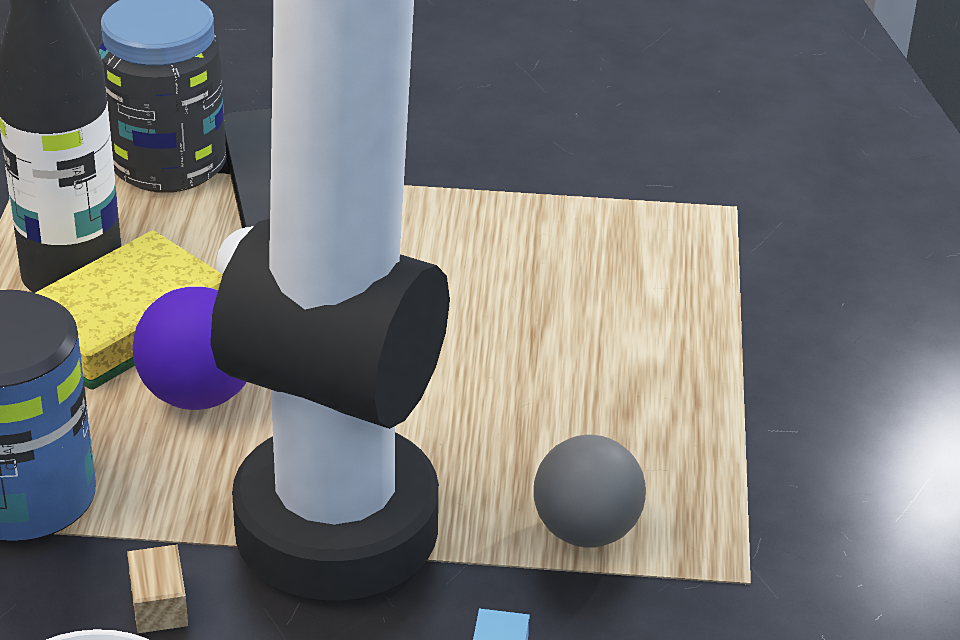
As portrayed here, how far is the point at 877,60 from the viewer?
144.9 centimetres

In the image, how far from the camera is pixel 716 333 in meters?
1.203

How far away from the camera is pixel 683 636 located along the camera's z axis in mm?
1018

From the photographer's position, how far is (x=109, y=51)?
124.9 centimetres

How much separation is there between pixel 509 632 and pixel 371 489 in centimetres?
9.9

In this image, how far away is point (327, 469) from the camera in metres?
1.000

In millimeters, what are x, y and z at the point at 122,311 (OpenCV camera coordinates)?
(-199, -5, 1162)

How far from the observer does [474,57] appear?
4.718 ft

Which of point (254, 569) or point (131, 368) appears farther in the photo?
point (131, 368)

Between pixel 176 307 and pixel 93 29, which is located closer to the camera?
pixel 176 307

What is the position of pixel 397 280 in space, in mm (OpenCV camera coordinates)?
(-37, -18, 945)

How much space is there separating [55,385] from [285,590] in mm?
150

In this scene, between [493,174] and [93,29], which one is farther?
[93,29]

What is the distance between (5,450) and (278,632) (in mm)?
159

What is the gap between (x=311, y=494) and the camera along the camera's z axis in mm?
1012

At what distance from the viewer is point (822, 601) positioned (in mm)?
1039

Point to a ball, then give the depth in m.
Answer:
(182,351), 1.095 m

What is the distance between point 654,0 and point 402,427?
0.501 metres
